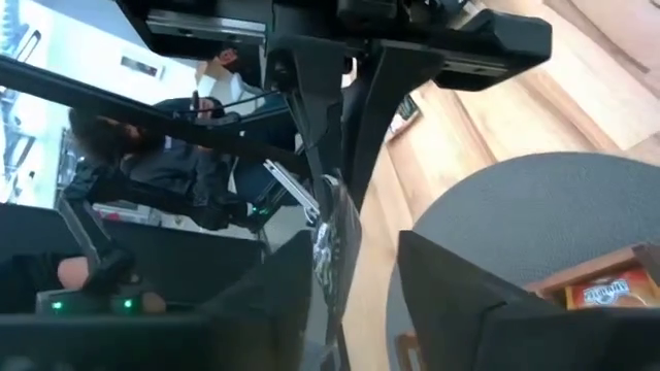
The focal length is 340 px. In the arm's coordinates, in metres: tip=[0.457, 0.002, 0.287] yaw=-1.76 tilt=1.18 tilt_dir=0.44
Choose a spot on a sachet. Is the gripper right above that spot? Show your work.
Sachet: at (332, 242)
Going straight down, the gripper lands at: (359, 244)
Offset right in the image ≈ -0.004 m
Offset up in the image ≈ 0.001 m
Image right, in the arm's axes = (cos(yaw), sin(yaw)) = (cos(-1.76), sin(-1.76)) = (-0.188, -0.982)
Image up, in the arm's axes = (-sin(yaw), cos(yaw)) = (0.982, -0.188)
Move = offset right × image right + offset up × image up = -0.004 × (-0.188, -0.982) + 0.001 × (0.982, -0.188) = (0.002, 0.004) m
Goal = tip + move = (0.457, 0.002) + (0.002, 0.004) = (0.459, 0.006) m
Distance to move = √(0.002² + 0.004²) = 0.004 m
Lined up (within 0.02 m)? 0.004 < 0.02, so yes
